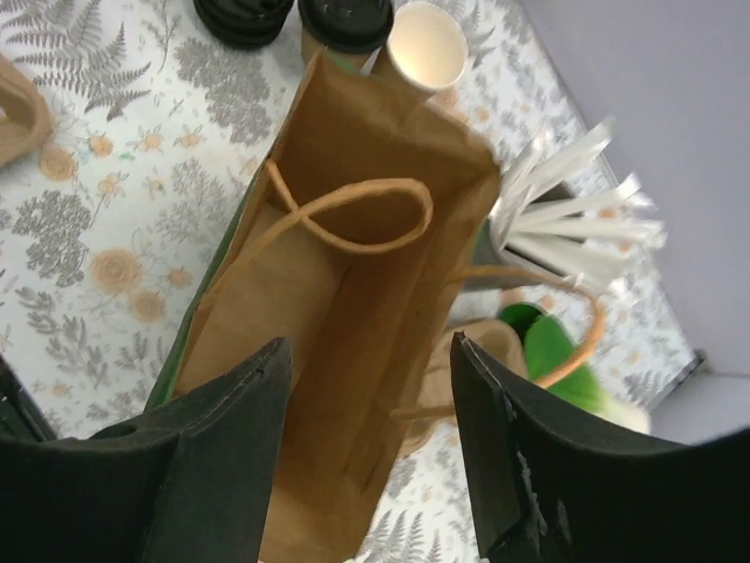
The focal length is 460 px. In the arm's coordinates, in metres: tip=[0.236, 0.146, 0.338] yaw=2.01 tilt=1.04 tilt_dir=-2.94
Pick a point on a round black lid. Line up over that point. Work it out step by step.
Round black lid: pixel (353, 26)
Where the gripper would land: (256, 343)
Error right in the picture ~ 0.063 m
Error up in the picture ~ 0.277 m
Picture right, in the arm's axes = (cos(yaw), sin(yaw)) = (cos(2.01), sin(2.01)) = (-0.425, 0.905)
Picture up, in the arm's axes = (-sin(yaw), cos(yaw)) = (-0.905, -0.425)
Move = error right * picture right + error up * picture up = 0.063 * (-0.425, 0.905) + 0.277 * (-0.905, -0.425) = (-0.277, -0.061) m
Goal = tip + move = (0.236, 0.146) + (-0.277, -0.061) = (-0.041, 0.085) m
Length of the move = sqrt((-0.277)**2 + (-0.061)**2) = 0.284 m
Lined up before moving (within 0.02 m)? 0.284 >= 0.02, so no
